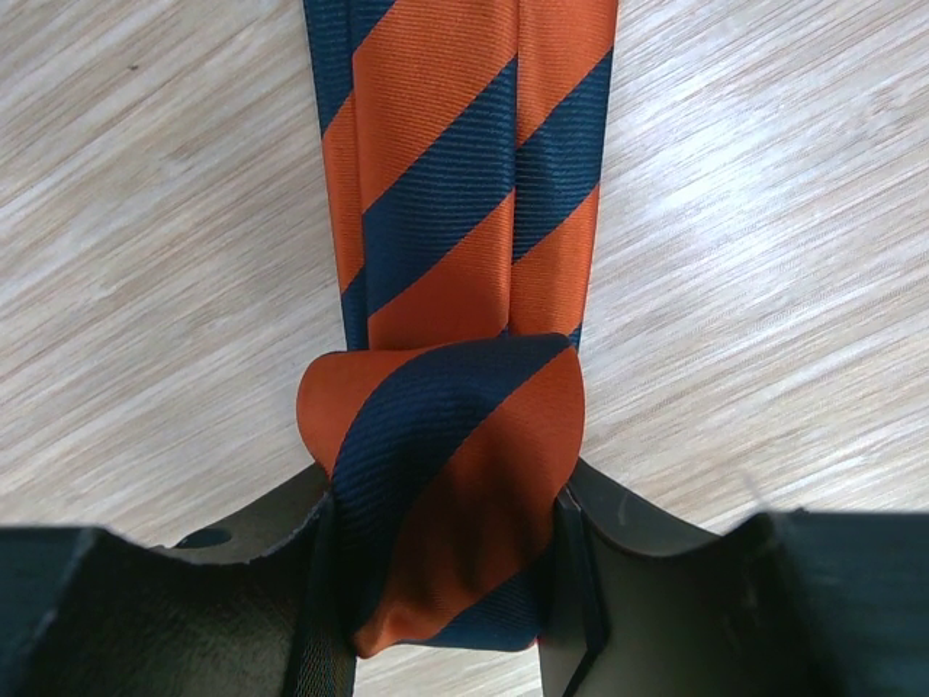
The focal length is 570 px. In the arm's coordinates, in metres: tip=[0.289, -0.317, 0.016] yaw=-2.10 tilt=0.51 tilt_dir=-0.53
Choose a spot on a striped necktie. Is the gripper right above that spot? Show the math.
Striped necktie: at (443, 479)
Going straight down, the gripper lands at: (452, 421)
Gap right in the picture ≈ -0.001 m
Gap up in the picture ≈ 0.014 m, ignoring height (the point only appears below the landing spot because of the viewpoint)
Picture right, in the arm's axes = (cos(yaw), sin(yaw)) = (cos(-2.10), sin(-2.10)) = (-0.505, -0.863)
Picture up, in the arm's axes = (-sin(yaw), cos(yaw)) = (0.863, -0.505)
Move = gap right × picture right + gap up × picture up = -0.001 × (-0.505, -0.863) + 0.014 × (0.863, -0.505) = (0.013, -0.006) m
New position = tip + move = (0.289, -0.317) + (0.013, -0.006) = (0.302, -0.323) m
Length of the move = √(0.013² + (-0.006)²) = 0.014 m
Lined up (within 0.02 m)? 0.014 < 0.02, so yes
